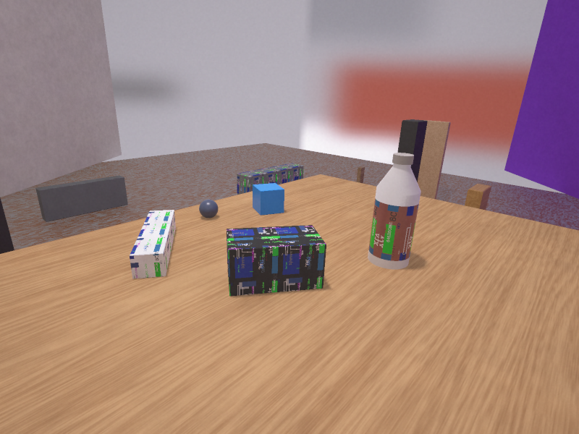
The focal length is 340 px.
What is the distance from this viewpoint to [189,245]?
59.9 cm

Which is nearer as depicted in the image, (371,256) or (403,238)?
(403,238)

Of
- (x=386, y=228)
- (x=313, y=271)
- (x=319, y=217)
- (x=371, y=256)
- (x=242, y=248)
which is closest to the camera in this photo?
(x=242, y=248)

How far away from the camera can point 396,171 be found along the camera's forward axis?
510mm

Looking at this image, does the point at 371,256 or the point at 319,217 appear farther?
the point at 319,217

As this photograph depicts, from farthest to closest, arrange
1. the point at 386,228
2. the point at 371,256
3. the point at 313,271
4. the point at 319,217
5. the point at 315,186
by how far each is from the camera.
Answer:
the point at 315,186, the point at 319,217, the point at 371,256, the point at 386,228, the point at 313,271

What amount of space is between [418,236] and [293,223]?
0.251m

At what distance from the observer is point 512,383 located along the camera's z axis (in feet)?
1.091

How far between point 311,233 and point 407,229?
15.3 cm

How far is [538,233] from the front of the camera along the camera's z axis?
713 millimetres

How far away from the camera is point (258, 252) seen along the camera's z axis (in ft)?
1.449

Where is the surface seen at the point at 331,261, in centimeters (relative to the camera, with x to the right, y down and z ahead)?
(6.8, 7.3, 56.1)

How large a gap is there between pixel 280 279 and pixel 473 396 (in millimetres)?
248

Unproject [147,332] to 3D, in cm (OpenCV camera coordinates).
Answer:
(-16.0, 13.0, 38.4)

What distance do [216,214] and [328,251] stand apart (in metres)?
0.267

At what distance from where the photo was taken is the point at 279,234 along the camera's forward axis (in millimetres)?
483

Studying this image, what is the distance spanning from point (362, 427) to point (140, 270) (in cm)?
35.4

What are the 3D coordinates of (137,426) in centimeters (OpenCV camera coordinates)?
(-12.3, 17.0, 27.7)

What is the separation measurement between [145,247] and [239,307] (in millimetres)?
175

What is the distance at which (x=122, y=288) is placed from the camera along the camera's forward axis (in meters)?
0.464

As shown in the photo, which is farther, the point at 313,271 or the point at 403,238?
the point at 403,238

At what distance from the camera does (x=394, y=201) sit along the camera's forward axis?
507 mm

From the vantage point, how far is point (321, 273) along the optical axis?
473 mm
